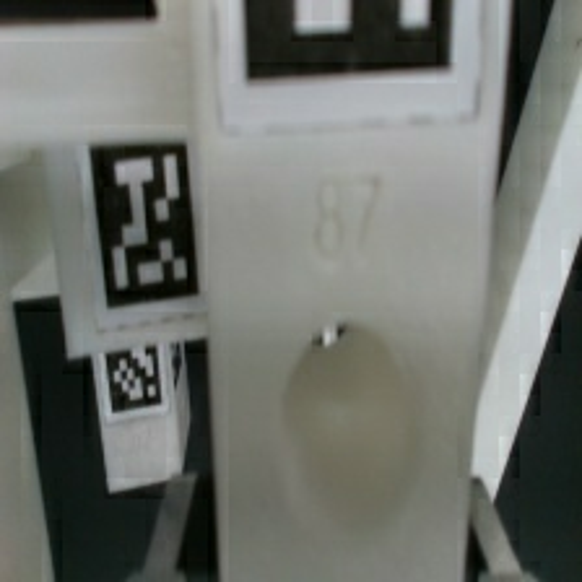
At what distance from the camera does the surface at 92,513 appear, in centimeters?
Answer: 20.8cm
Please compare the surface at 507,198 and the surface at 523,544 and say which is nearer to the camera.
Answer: the surface at 507,198
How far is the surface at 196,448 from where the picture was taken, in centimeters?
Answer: 20.5cm
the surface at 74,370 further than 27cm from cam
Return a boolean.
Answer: false
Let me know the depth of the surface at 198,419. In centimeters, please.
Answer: 20.2cm
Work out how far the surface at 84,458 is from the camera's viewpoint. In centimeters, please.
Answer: 20.3cm
